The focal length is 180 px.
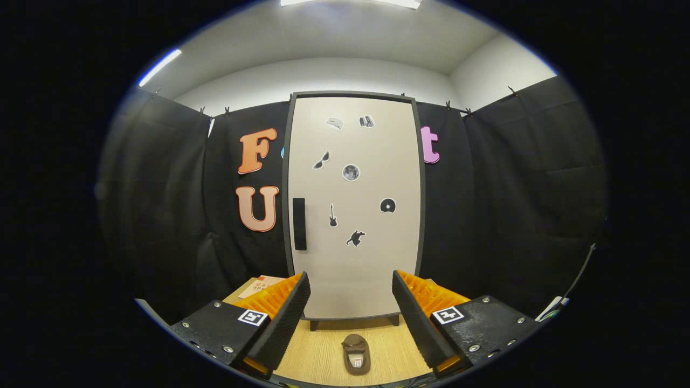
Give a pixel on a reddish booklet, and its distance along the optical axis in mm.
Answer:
(259, 284), 647 mm

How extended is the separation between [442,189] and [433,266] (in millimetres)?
592

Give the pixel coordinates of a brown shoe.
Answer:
(356, 353)

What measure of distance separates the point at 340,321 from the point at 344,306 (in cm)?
22.2

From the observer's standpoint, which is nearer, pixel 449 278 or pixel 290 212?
pixel 290 212

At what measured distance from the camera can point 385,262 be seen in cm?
43.8

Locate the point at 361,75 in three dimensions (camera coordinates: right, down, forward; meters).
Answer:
(0.086, -1.062, 0.978)

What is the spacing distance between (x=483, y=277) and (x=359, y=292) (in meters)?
0.952

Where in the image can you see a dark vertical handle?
[298, 223]

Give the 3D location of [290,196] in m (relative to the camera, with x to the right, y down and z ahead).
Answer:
(-0.142, -0.013, 0.411)

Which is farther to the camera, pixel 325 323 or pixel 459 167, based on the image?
pixel 459 167

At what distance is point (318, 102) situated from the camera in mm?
402

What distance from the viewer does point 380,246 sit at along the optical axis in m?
0.435

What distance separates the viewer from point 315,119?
1.329ft

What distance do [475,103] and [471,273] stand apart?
139.8 centimetres

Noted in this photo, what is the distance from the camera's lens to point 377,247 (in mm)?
434

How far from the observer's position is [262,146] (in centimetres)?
91.8

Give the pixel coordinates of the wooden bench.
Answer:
(318, 352)

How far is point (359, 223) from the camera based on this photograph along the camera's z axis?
0.428 metres

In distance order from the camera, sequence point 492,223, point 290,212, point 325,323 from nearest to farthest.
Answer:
1. point 290,212
2. point 325,323
3. point 492,223

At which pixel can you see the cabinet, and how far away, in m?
[352,207], 0.425 m

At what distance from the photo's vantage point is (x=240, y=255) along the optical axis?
971mm
